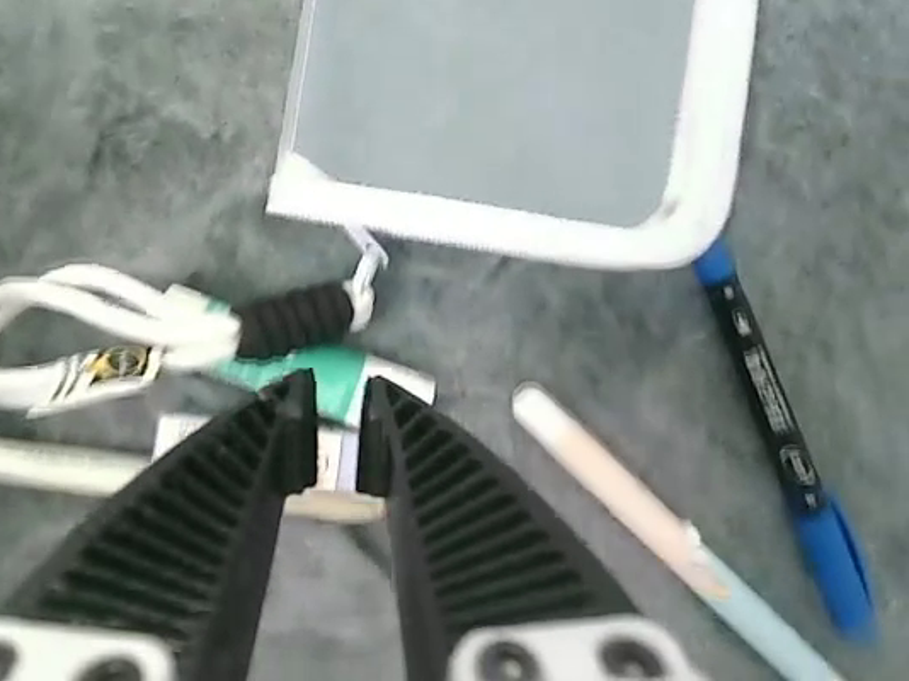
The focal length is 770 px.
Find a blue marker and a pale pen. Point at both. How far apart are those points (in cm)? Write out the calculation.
Blue marker: at (782, 445), depth: about 22.8 cm
Pale pen: at (637, 520), depth: about 22.6 cm
Difference in the image plane: about 4.9 cm
Depth difference = 22.8 - 22.6 = 0.2 cm
Distance = sqrt(difference in the image plane^2 + depth difference^2) = sqrt(4.9^2 + 0.2^2) = 4.9 cm
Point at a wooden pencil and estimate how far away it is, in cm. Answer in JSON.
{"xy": [9, 458], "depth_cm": 22.0}
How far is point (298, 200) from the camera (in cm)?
22.8
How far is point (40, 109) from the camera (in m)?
0.227
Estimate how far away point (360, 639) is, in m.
0.229
